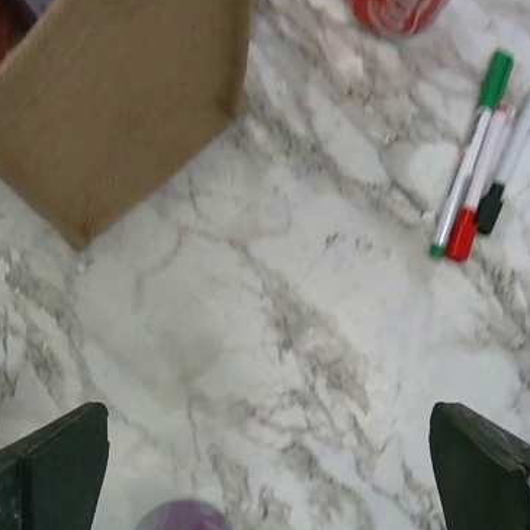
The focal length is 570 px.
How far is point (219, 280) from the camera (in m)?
0.349
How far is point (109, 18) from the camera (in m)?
0.200
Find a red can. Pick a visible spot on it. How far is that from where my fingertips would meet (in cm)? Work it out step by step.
Where the fingertips would meet: pixel (269, 411), depth ≈ 14.9 cm
Red can: pixel (391, 12), depth ≈ 32.8 cm
Forward = object depth − fingertip depth = 32.8 − 14.9 = 17.9 cm
Right of the fingertips ≈ 6.2 cm
Down from the fingertips ≈ -20.8 cm
Straight-line distance = √(forward² + right² + down²) = √(17.9² + 6.2² + (-20.8)²) = 28.1 cm
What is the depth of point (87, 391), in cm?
33.9
